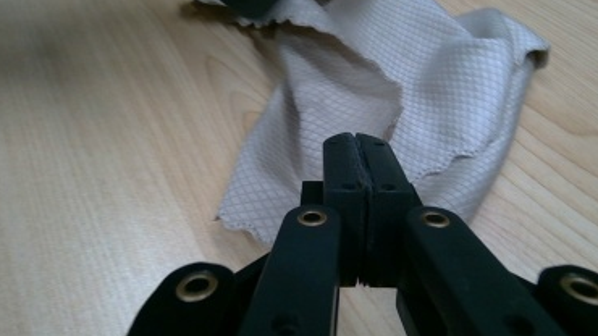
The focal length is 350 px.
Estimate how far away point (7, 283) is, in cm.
12.8
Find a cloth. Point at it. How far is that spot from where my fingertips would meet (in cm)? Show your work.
Where the fingertips would meet: pixel (352, 172), depth ≈ 11.2 cm
Cloth: pixel (409, 75), depth ≈ 17.5 cm
Forward = object depth - fingertip depth = 17.5 - 11.2 = 6.3 cm
Right of the fingertips ≈ 3.4 cm
Down from the fingertips ≈ -4.5 cm
Distance = √(forward² + right² + down²) = √(6.3² + 3.4² + (-4.5)²) = 8.5 cm
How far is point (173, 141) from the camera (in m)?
0.161
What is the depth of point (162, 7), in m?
0.214
